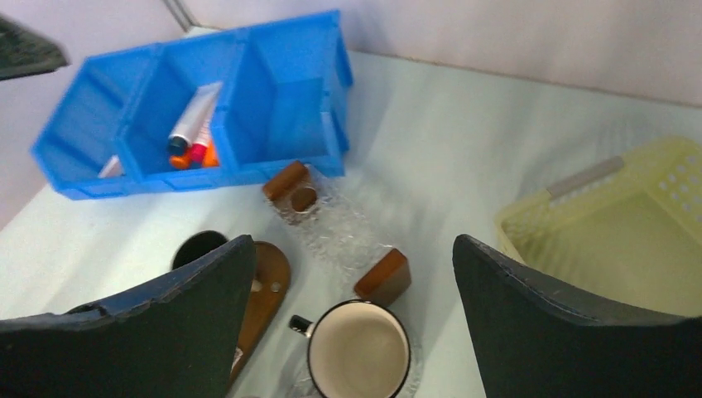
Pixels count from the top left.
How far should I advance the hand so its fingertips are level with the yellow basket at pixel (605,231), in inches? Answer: 5.3
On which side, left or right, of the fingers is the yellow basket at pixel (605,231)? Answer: right
